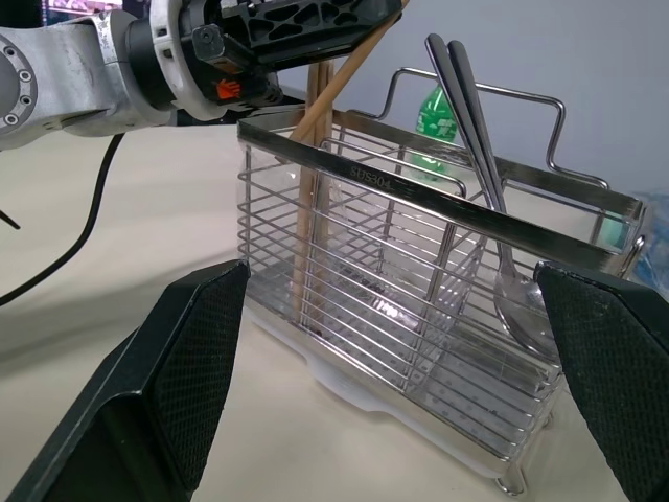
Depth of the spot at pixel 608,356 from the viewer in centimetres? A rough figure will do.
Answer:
7
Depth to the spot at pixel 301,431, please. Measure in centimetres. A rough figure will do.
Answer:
24
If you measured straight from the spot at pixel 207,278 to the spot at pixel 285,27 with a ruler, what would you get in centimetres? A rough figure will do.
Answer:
14
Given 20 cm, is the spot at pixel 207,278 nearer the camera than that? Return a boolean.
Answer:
True
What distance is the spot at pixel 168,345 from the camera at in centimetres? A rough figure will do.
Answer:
6
